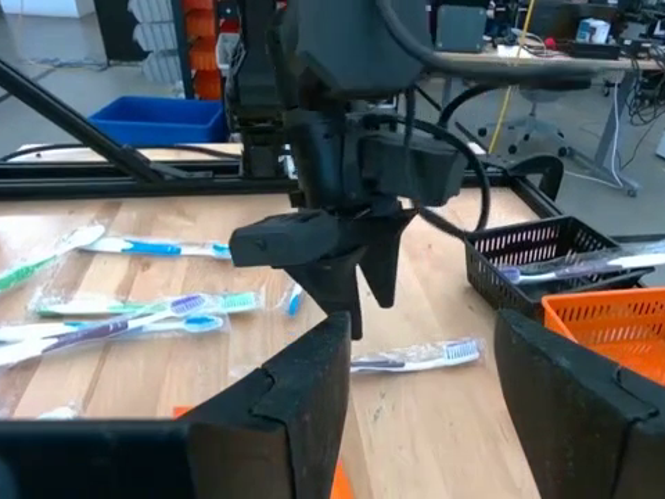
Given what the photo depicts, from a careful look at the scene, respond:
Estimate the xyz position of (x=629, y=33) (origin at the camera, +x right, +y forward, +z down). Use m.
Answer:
(1.768, 2.481, -1.286)

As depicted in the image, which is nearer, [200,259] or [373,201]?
[373,201]

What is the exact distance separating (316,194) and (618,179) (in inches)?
118.97

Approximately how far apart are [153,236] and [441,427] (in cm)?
37.4

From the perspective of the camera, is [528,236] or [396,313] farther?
[528,236]

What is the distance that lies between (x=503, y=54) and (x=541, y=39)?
1.602ft

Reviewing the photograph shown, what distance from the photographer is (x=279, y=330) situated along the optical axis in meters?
0.400

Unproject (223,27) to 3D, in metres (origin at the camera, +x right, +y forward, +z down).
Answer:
(-0.495, 2.113, -1.024)

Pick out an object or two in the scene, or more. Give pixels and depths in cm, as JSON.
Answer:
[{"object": "black bin", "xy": [541, 250], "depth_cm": 47.7}]

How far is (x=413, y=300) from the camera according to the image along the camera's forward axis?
0.435 m

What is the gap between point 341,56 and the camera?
7.74 inches

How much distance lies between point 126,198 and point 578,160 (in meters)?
3.164

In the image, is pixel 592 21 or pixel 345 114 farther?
pixel 592 21

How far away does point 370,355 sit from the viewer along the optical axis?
373mm

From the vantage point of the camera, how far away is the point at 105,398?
0.339 metres

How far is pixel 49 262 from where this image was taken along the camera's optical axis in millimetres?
468

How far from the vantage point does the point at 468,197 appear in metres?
0.620

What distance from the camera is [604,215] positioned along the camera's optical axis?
234.0 cm
